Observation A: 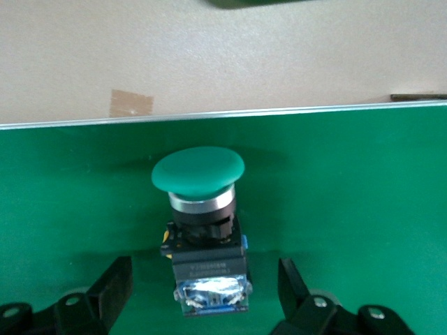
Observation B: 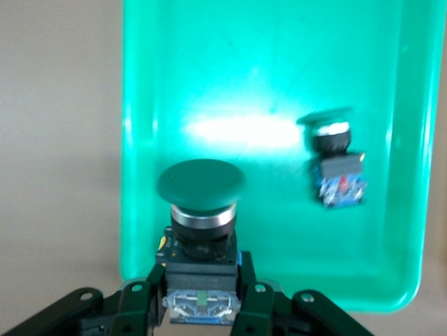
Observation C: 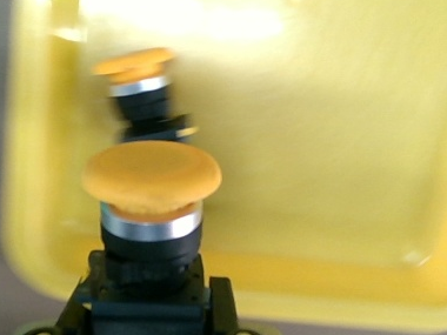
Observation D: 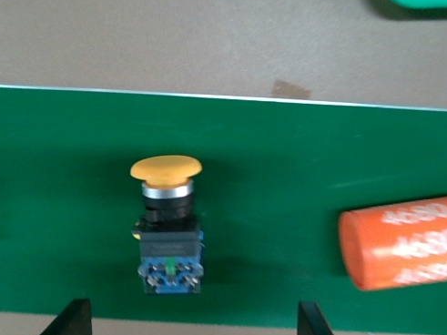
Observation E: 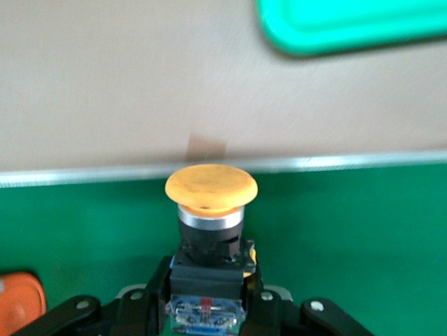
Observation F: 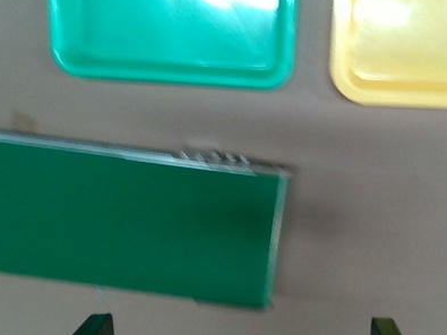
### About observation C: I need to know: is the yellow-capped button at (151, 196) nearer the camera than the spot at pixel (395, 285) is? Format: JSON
{"result": true}

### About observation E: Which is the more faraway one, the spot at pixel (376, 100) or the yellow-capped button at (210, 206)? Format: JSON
{"result": "spot at pixel (376, 100)"}

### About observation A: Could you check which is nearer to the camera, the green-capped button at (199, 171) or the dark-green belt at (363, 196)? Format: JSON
{"result": "green-capped button"}

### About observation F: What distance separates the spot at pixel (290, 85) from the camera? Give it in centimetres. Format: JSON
{"result_cm": 47.2}

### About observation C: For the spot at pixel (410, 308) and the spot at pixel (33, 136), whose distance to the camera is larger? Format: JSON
{"result": "spot at pixel (410, 308)"}

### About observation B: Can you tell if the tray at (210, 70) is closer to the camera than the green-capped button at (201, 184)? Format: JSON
{"result": false}

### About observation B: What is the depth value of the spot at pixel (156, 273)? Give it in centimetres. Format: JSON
{"result_cm": 13.0}

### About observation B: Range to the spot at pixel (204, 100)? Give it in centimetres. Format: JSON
{"result_cm": 24.4}

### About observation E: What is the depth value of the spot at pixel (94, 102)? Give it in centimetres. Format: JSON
{"result_cm": 22.3}

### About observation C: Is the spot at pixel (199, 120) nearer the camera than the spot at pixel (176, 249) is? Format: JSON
{"result": false}

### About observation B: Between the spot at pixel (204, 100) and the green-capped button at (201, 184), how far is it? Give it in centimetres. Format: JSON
{"result_cm": 14.0}

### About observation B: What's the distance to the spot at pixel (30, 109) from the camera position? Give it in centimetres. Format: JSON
{"result_cm": 25.0}

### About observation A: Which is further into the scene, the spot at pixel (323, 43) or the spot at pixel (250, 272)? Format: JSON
{"result": "spot at pixel (323, 43)"}

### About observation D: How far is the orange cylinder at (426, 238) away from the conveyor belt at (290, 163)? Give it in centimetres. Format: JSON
{"result_cm": 8.4}

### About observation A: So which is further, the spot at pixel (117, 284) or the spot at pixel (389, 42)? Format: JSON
{"result": "spot at pixel (389, 42)"}

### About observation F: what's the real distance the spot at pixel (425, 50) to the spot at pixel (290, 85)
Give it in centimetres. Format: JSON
{"result_cm": 14.7}

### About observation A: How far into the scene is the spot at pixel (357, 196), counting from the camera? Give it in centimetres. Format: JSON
{"result_cm": 14.3}

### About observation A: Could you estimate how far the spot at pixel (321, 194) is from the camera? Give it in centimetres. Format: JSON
{"result_cm": 14.1}

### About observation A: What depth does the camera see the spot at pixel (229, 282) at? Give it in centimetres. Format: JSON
{"result_cm": 13.0}

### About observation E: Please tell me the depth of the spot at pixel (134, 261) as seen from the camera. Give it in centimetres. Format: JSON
{"result_cm": 22.0}

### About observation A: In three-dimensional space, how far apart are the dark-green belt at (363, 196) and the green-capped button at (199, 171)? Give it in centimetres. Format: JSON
{"result_cm": 8.9}

